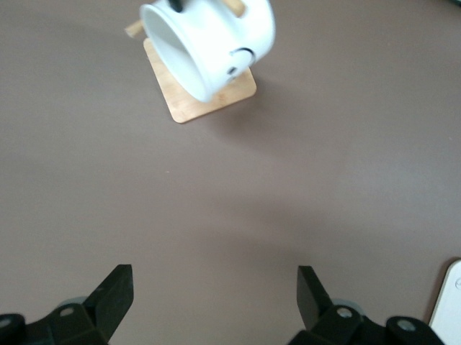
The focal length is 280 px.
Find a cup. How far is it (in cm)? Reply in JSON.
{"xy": [205, 44], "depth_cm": 21.7}
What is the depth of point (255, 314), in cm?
53.6
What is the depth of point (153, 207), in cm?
52.0
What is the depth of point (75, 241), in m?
0.519
